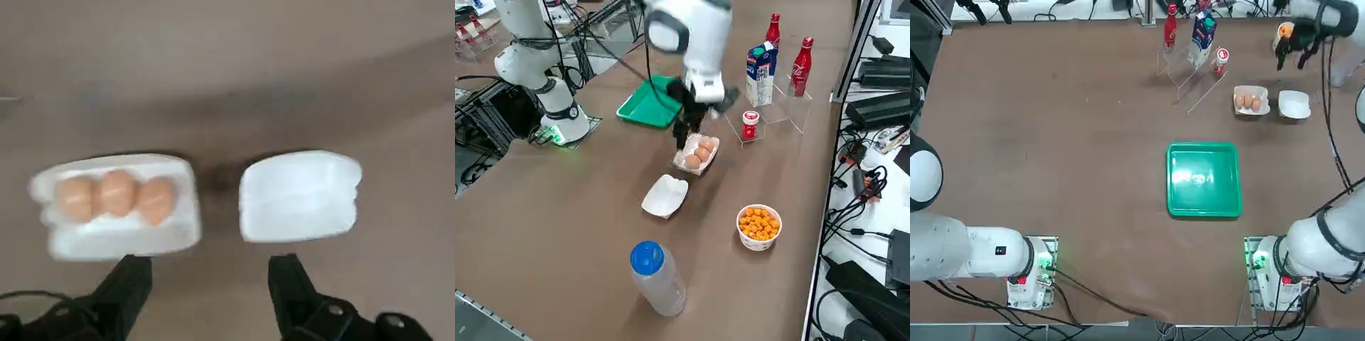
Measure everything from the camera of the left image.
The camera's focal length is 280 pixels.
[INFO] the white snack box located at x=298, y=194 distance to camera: 13.3 in
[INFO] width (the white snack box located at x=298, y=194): 5.7 in
